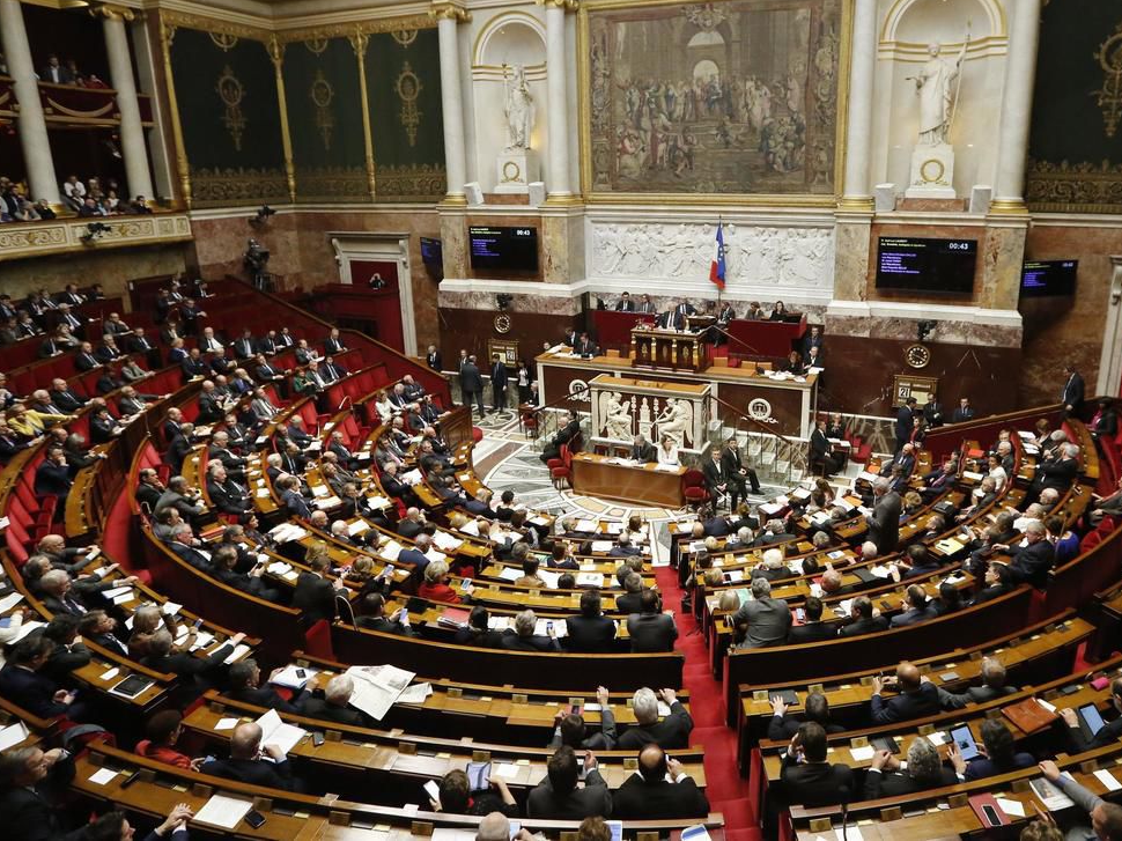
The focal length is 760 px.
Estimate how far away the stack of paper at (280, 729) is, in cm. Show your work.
Endpoints: (258, 719), (296, 744)
True span ≈ 32.3 cm
Span in the image = √((296 − 258)² + (744 − 719)²) = 45 px
Depth = focal length × true span ÷ span in the image = 760 × 32.3 ÷ 45 = 545.5 cm
